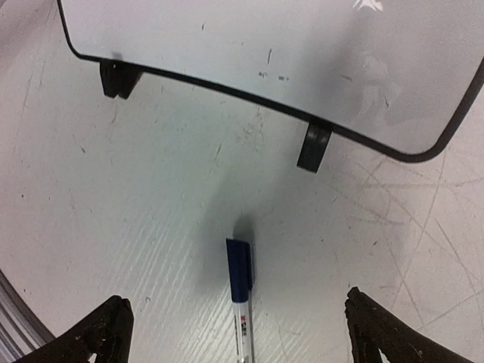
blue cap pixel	(240, 270)
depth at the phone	no phone in view
